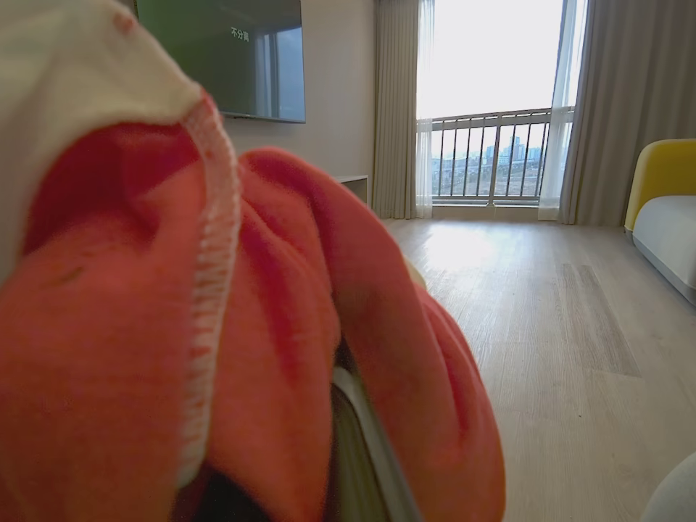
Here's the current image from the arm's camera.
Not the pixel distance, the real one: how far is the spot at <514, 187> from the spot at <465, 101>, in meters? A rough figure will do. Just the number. 0.85
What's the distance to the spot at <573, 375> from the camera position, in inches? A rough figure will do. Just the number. 43
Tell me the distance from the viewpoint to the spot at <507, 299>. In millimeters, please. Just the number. 1611
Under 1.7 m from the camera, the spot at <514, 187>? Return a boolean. false
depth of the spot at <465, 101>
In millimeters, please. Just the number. 3205
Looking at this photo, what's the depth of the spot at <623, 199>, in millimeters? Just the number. 2878
